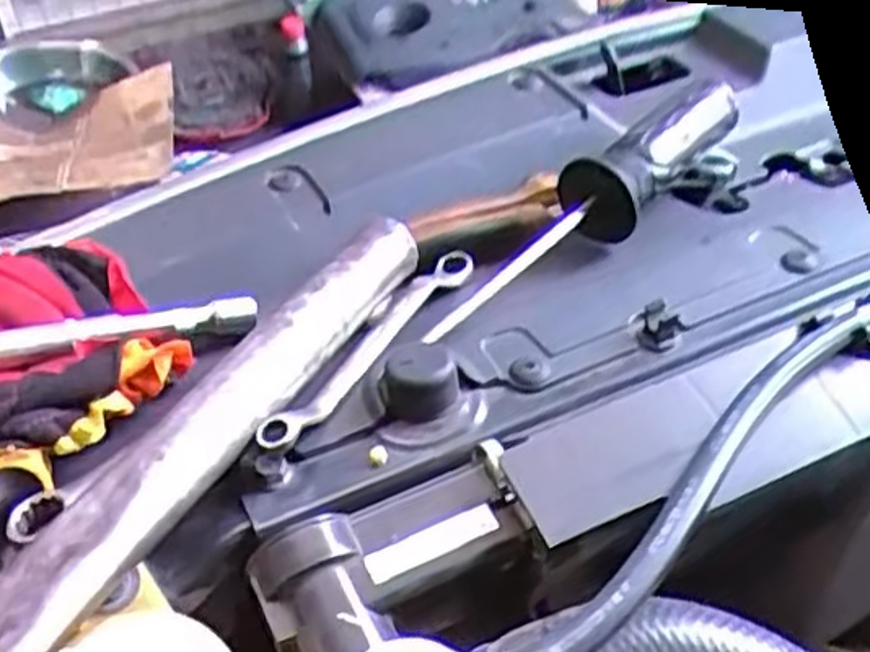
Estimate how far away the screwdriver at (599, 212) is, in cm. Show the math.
Edge pixels: (421, 340), (725, 154)
Real size across the view ≈ 17.3 cm
Apparent size = √((725 − 421)² + (340 − 154)²) = 356 px
Focal length ≈ 980 px
Distance = focal length × real size ÷ apparent size = 980 × 17.3 ÷ 356 = 47.6 cm
